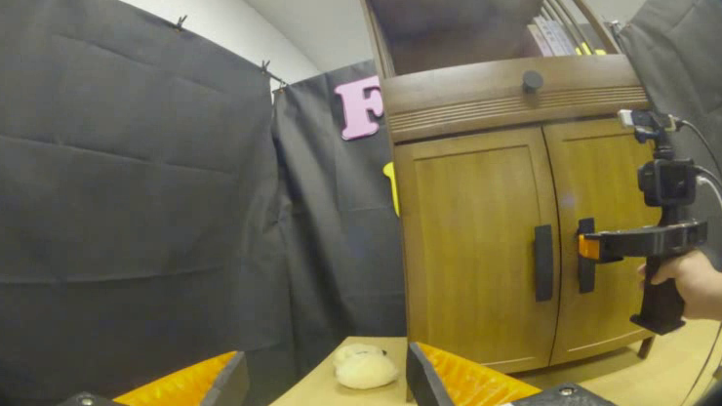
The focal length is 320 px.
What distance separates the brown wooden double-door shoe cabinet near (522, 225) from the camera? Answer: 46.0cm
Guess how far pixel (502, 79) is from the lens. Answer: 47.4cm
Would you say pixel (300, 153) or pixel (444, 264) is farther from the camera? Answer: pixel (300, 153)
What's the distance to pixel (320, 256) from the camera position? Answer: 127.1cm
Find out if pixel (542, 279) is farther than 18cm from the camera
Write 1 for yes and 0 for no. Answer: 1
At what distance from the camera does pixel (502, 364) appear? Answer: 44.9cm
